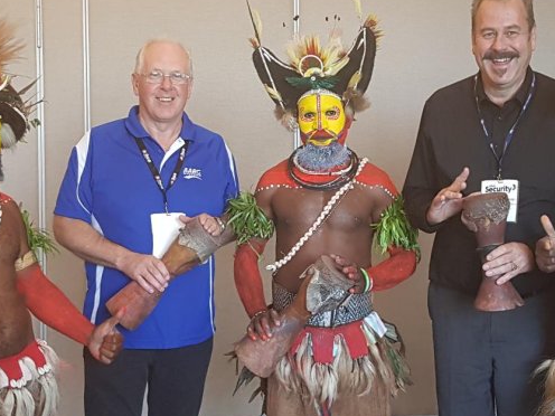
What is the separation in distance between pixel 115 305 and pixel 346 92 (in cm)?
95

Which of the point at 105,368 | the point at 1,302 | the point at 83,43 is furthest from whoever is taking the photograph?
the point at 83,43

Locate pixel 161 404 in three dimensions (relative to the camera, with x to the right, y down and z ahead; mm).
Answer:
(-389, 661, 3358)

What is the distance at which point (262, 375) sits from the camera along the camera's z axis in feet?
9.81

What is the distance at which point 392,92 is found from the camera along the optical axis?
5476 mm

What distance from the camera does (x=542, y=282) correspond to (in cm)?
299

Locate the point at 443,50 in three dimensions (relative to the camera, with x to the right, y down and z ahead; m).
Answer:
(0.90, -0.85, 5.47)

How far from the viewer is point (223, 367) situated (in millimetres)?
5516

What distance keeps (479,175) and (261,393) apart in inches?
39.2

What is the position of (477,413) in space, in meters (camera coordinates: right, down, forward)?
(0.62, 0.64, 3.04)

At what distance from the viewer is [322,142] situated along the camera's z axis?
3.07 metres

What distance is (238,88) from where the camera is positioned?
5.44m

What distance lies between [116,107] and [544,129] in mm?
2918

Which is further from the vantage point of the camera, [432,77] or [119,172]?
[432,77]

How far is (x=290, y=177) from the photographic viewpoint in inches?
122

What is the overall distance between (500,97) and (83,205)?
54.2 inches

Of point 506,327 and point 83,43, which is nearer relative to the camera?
point 506,327

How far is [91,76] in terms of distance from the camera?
5368mm

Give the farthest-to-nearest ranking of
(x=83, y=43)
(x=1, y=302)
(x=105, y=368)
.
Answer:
(x=83, y=43), (x=105, y=368), (x=1, y=302)

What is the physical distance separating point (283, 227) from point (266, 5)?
255cm

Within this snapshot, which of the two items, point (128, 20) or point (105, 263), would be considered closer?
point (105, 263)

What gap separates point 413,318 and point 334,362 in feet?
8.62

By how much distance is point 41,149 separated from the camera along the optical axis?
17.6 ft
